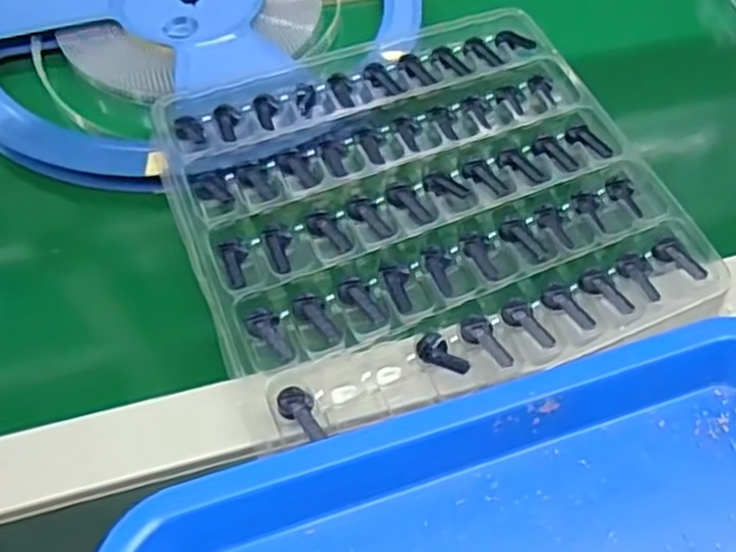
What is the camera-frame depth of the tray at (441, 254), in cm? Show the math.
Opposite edges: (229, 376), (700, 228)
Real span across the line of sight: about 28.7 cm
Span in pixels = sqrt((700 - 229)^2 + (376 - 228)^2) = 494 px
Focal length: about 750 px
Depth = focal length * real span / span in pixels = 750 * 28.7 / 494 = 43.6 cm
